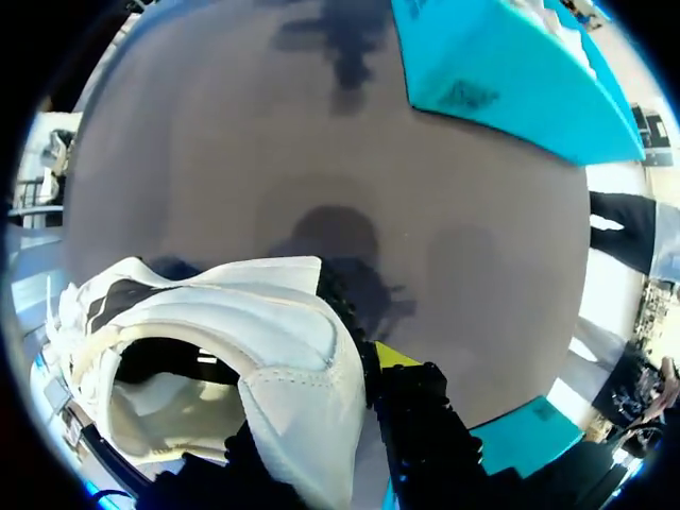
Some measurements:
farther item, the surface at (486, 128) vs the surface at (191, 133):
the surface at (486, 128)
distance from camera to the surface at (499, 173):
182mm
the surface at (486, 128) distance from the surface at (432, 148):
77mm
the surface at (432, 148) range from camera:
173mm
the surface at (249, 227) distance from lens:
172mm
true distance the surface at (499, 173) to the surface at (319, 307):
217mm
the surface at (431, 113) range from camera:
168mm
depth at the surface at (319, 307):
86mm
